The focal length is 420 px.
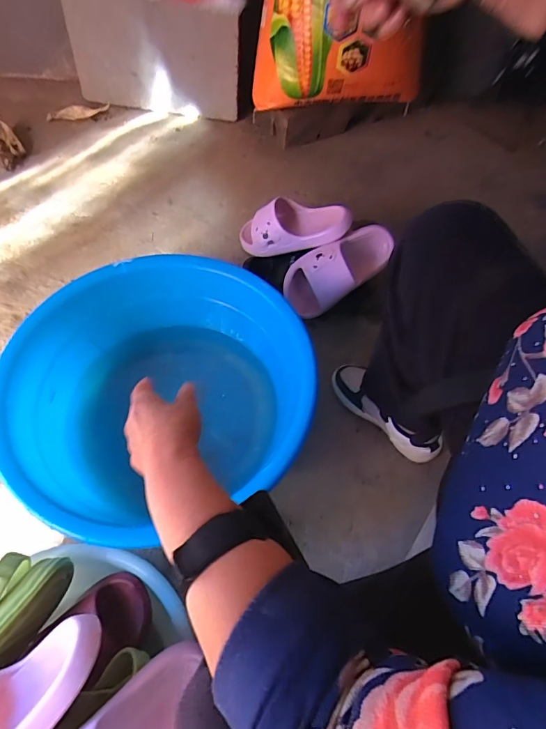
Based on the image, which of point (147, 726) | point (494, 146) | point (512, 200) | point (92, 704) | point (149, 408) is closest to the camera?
point (149, 408)

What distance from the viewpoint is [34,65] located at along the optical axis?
1.235 metres

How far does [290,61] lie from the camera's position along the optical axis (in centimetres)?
102.1

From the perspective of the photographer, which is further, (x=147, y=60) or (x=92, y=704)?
(x=147, y=60)

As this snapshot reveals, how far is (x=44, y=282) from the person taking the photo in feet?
2.986

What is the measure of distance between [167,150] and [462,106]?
34.25 inches

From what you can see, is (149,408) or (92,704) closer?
(149,408)

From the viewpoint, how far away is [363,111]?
1247 millimetres

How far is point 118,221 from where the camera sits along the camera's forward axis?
100.4 cm

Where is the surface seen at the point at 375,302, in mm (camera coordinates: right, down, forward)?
(213, -129, 877)

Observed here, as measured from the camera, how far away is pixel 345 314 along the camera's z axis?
871mm

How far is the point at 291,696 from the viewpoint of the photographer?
0.206 meters

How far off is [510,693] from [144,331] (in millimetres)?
723

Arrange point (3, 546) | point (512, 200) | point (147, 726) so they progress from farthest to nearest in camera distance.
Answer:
point (512, 200), point (3, 546), point (147, 726)

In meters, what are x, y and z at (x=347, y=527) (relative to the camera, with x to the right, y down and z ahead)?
(0.120, 0.261, 0.679)

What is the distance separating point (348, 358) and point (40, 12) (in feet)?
3.927

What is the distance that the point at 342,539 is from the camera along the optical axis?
0.667 meters

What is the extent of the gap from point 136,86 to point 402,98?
753 millimetres

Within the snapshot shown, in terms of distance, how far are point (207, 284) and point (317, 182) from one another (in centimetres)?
61.5

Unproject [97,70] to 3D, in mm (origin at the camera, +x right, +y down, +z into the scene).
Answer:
(-488, -819, 1177)

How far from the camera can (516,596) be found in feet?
0.706

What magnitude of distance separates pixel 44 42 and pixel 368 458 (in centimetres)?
138.7

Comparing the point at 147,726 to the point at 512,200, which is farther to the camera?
the point at 512,200
